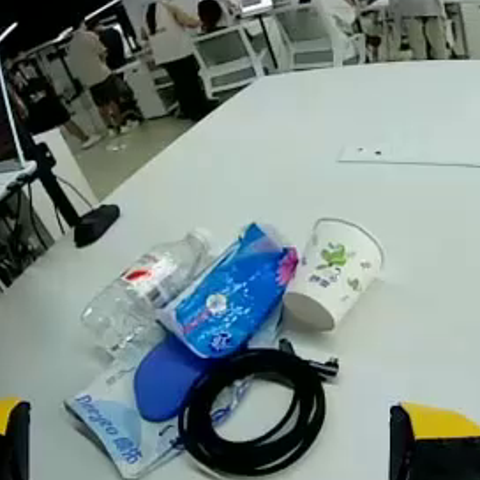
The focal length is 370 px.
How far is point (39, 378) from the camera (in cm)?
38.3
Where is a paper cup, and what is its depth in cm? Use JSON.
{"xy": [343, 258], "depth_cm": 29.4}
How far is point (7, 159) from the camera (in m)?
0.632
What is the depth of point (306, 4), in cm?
229.6
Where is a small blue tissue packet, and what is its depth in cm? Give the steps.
Position in the image: (216, 315)
Edge pixels: (185, 343), (287, 245)
Apparent size = √((287 − 185)² + (343 − 245)²) = 141 px
Real size ≈ 13.2 cm
Distance from the camera = focal length × real size / apparent size = 370 × 13.2 / 141 = 34.6 cm
